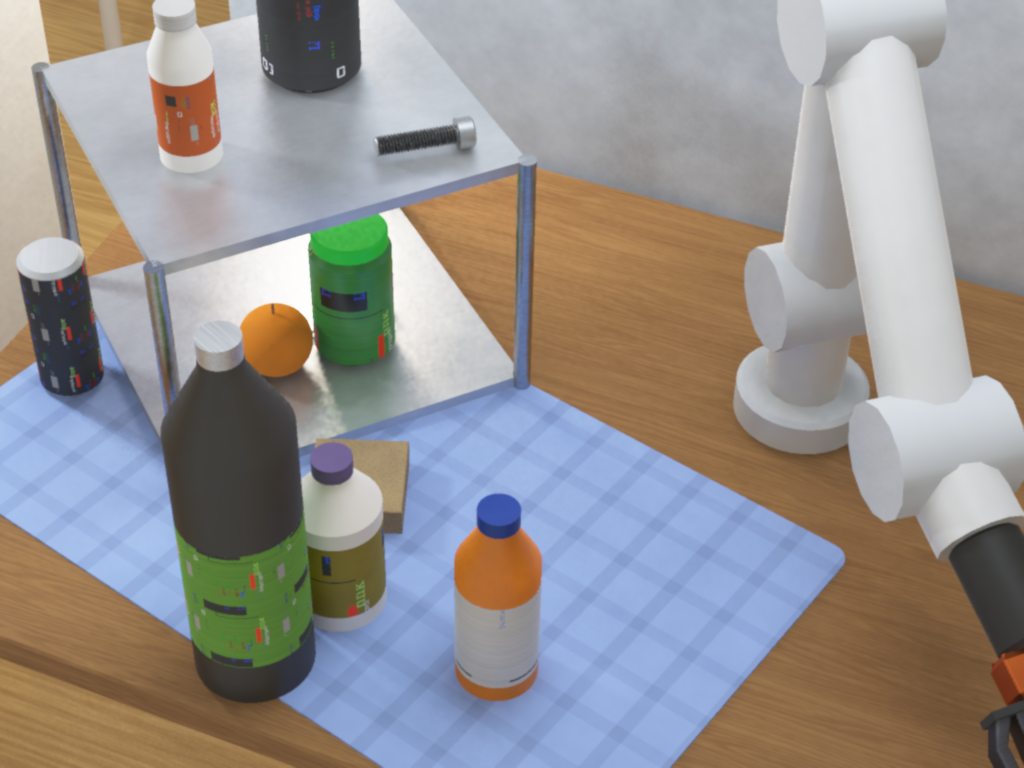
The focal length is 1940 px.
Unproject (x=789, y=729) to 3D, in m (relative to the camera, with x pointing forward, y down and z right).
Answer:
(1.376, 0.246, 0.197)

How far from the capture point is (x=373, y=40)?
5.223 feet

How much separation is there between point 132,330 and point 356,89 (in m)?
0.30

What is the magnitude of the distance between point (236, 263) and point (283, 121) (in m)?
0.25

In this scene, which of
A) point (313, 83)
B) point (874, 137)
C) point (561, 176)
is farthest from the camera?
point (561, 176)

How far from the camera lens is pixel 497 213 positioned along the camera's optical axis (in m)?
1.81

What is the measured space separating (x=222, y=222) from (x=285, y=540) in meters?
0.26

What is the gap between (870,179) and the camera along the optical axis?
131.6 centimetres

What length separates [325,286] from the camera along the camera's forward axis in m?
1.57

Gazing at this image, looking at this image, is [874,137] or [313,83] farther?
[313,83]

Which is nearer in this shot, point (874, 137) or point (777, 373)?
point (874, 137)

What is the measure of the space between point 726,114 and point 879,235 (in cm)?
45.8

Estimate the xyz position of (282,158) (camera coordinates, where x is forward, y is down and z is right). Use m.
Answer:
(1.471, -0.171, -0.174)

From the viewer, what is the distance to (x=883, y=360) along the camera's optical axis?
51.57 inches

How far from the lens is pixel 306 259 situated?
173.3cm

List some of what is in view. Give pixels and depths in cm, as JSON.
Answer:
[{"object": "bolt", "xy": [429, 138], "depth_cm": 146.6}, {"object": "jar", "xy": [352, 291], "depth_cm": 156.8}]

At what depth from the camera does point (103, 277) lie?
1711 millimetres

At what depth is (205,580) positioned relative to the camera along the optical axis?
1301mm
